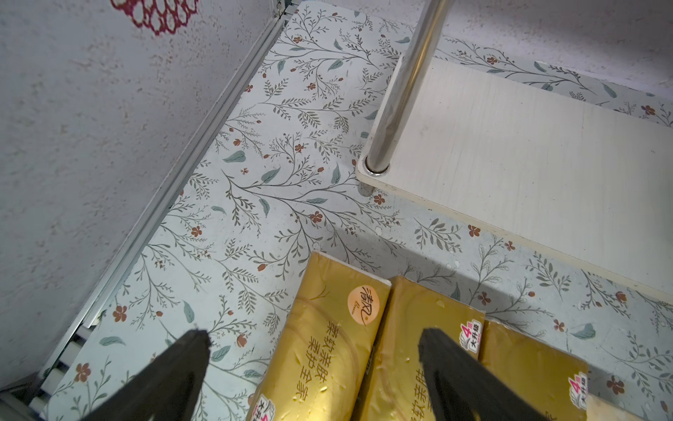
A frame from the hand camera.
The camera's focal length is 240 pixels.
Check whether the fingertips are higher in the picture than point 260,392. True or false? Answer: true
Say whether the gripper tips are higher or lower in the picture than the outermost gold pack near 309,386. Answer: higher
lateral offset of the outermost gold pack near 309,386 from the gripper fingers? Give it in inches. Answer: 0.3 left
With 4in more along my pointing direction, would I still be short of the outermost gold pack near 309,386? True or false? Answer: false
